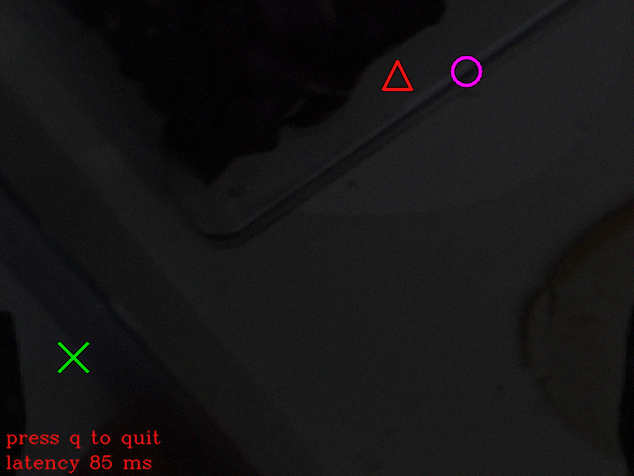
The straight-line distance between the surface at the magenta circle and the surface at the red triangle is 0.019 meters.
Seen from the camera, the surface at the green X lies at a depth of 0.224 meters.
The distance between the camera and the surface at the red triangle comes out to 0.213 meters.
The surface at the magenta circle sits 0.216 meters from the camera.
